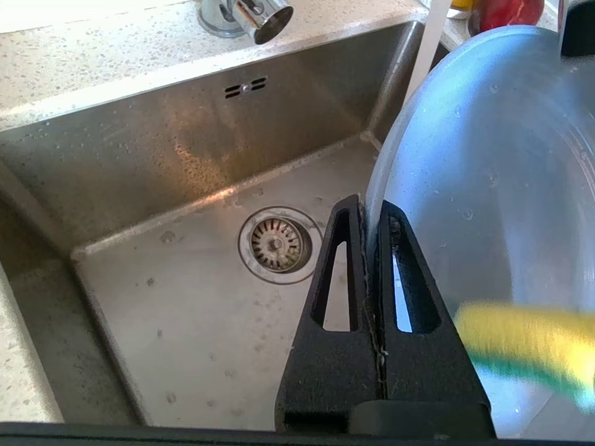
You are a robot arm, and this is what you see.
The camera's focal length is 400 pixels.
Depth of the plate @ (520, 185) from the viewer? -> Roughly 23.5 cm.
Estimate the true distance between the plate @ (520, 185) and point (205, 339). -> Roughly 37.2 cm.
Depth to point (205, 339), please. -> Roughly 47.0 cm.
I need to know if point (271, 292) is closer than 100 cm to the camera. (Y/N) -> Y.
